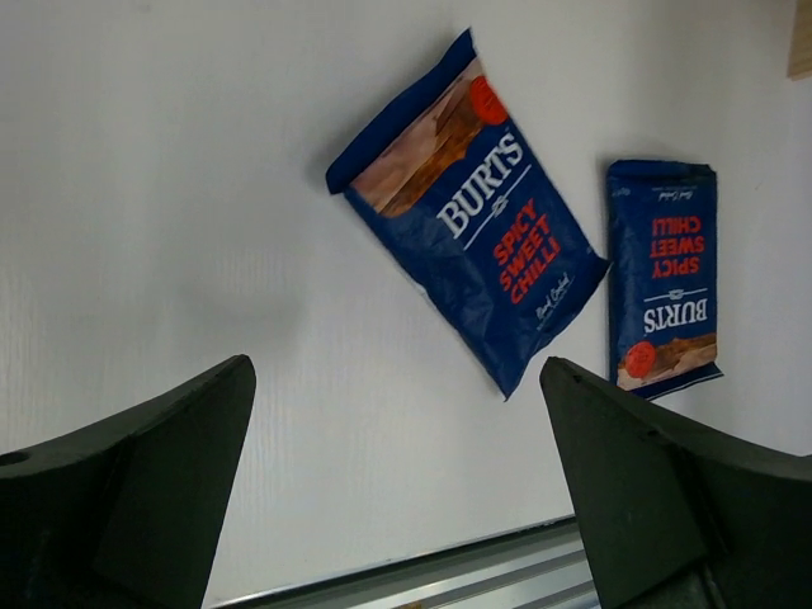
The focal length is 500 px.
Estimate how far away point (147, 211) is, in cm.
23.0
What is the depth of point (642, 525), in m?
0.090
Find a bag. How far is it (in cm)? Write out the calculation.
Location: (661, 199)
Edge pixels: (663, 161), (666, 392)
Size in the image = √((666 − 663)² + (392 − 161)²) = 231 px
Real size ≈ 18.9 cm
Depth = focal length × real size / size in the image = 500 × 18.9 / 231 = 40.9 cm
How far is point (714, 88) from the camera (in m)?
0.448
